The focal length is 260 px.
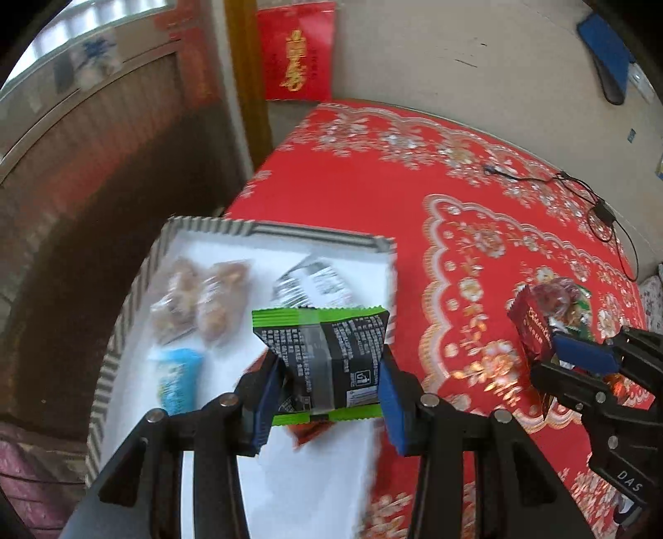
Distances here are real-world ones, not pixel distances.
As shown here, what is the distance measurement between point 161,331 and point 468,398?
0.861 feet

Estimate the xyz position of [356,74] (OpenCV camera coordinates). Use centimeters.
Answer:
(6.4, -46.9, 41.7)

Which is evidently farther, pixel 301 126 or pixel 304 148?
pixel 301 126

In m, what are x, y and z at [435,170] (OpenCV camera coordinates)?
(0.158, -0.169, 0.323)

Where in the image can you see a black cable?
[601, 207]

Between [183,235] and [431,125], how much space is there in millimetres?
486

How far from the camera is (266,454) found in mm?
152

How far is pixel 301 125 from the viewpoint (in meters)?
0.38

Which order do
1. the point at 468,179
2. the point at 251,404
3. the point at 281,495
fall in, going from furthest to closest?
the point at 468,179
the point at 281,495
the point at 251,404

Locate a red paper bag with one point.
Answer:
(296, 50)

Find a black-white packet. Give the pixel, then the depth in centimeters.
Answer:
(311,284), 19.8 centimeters

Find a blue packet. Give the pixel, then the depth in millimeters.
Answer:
[180, 379], 155 millimeters

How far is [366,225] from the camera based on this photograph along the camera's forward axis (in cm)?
26.3

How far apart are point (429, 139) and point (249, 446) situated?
1.593 ft

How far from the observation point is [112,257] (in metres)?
0.28

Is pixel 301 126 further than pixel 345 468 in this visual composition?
Yes

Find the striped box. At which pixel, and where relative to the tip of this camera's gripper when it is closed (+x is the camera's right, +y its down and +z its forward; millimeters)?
(124, 315), offset (-178, -8, 39)

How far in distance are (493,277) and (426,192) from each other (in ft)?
0.45

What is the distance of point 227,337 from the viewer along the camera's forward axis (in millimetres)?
189

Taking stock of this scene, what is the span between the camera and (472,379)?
182mm

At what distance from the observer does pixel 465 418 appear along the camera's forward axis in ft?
0.22

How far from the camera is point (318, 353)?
0.327 feet
